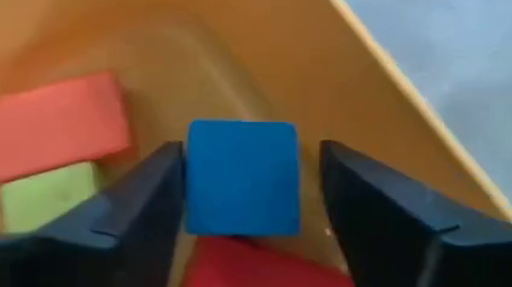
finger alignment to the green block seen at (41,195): Left: 0.064 metres and down: 0.015 metres
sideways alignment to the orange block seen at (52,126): Left: 0.064 metres
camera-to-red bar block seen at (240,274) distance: 0.116 metres
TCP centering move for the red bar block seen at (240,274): Left: 0.004 metres and down: 0.037 metres
